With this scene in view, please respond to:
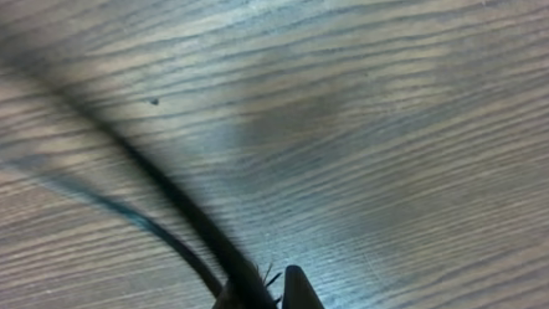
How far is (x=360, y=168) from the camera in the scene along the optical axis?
21.1 cm

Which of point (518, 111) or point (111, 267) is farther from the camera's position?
point (111, 267)

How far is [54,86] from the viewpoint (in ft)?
0.66

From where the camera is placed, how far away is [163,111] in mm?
204

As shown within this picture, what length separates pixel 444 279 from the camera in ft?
0.74

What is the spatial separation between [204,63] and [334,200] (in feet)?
0.32

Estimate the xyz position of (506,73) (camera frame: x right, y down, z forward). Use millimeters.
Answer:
(117, -41, 198)

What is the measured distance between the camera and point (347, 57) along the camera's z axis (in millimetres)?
197

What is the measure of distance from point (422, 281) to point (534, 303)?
6.7 centimetres

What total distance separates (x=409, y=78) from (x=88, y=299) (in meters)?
0.21

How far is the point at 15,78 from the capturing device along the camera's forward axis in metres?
0.20

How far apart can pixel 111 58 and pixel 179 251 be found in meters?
0.11

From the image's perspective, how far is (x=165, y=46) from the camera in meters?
0.20

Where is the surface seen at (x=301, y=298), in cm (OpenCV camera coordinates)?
(0.5, 2.7, 7.6)

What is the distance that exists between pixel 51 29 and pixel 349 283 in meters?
0.20

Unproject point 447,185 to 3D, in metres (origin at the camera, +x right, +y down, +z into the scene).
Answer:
(0.092, 0.016, 0.213)

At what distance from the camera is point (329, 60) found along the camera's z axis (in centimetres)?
19.7

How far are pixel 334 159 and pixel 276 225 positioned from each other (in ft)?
0.16

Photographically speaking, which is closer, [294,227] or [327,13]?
[327,13]

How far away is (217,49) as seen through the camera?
19.7cm
